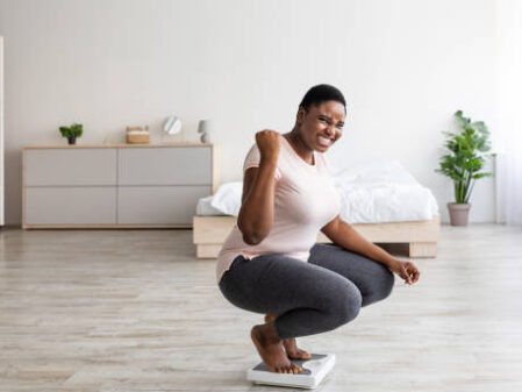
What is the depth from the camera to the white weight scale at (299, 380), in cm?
217.8
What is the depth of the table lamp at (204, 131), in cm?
650.4
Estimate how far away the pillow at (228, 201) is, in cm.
462.1
